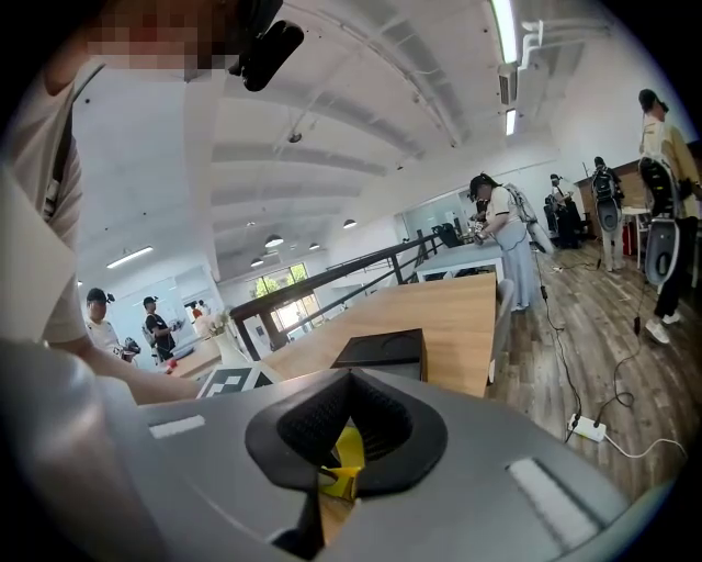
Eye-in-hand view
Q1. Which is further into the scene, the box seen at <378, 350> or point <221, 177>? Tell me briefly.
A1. Farther: point <221, 177>

